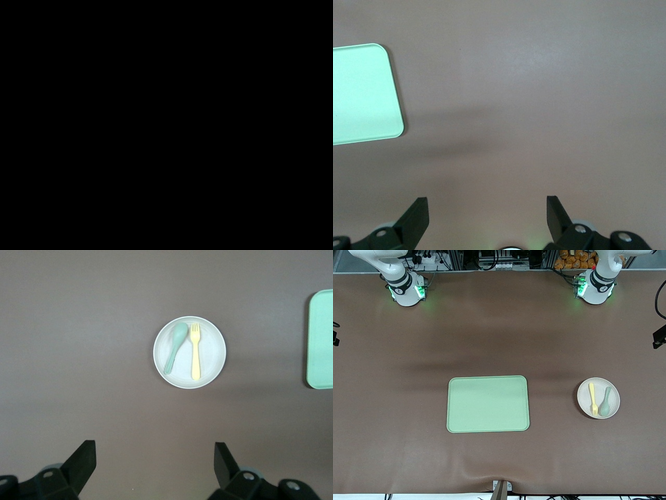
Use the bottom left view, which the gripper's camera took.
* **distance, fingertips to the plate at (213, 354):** 45 centimetres.
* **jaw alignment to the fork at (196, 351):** Right by 9 centimetres and up by 10 centimetres.
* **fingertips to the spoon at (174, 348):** Right by 3 centimetres, up by 11 centimetres and forward by 42 centimetres.
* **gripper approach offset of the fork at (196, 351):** 42 centimetres.
